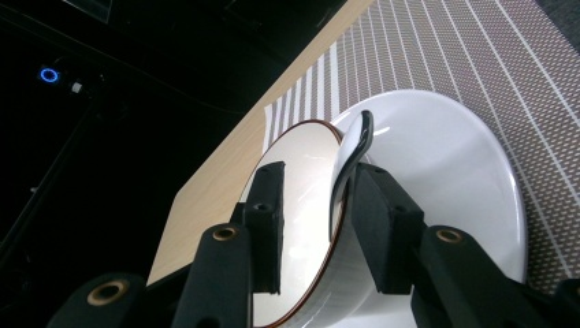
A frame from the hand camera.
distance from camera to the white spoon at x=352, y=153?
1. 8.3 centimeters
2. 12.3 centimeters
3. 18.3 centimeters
1.
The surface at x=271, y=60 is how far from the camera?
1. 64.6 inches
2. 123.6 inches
1.
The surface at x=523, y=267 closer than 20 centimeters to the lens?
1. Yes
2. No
1.
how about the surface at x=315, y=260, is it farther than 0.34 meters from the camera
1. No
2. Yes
1.
